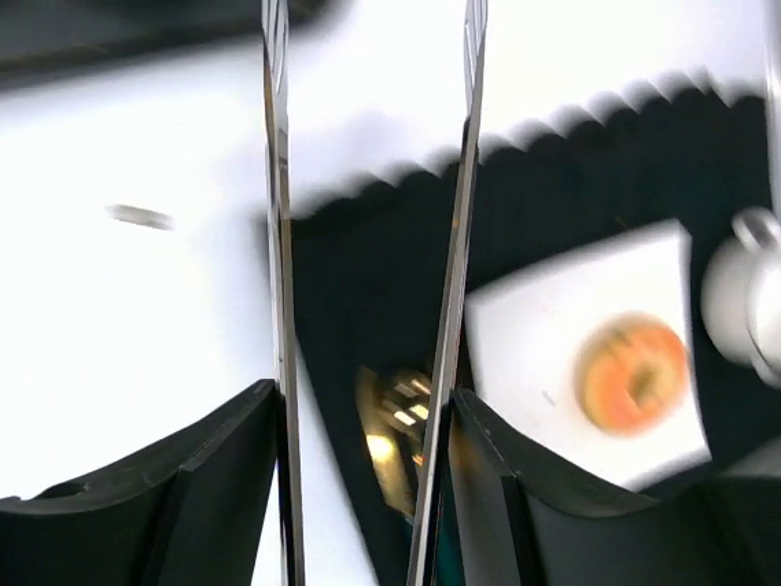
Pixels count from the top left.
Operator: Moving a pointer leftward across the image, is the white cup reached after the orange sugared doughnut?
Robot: No.
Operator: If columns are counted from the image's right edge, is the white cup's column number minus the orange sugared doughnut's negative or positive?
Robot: Negative.
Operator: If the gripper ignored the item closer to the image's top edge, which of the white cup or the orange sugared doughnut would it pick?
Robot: The orange sugared doughnut.
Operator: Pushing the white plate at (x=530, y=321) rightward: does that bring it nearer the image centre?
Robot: No.
